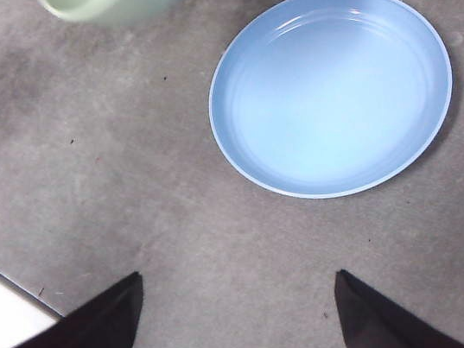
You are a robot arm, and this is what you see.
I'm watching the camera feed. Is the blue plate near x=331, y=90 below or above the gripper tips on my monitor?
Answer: above
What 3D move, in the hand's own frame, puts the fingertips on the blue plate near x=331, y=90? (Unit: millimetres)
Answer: right 85 / up 29 / forward 261
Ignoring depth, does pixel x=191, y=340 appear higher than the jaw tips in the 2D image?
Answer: no
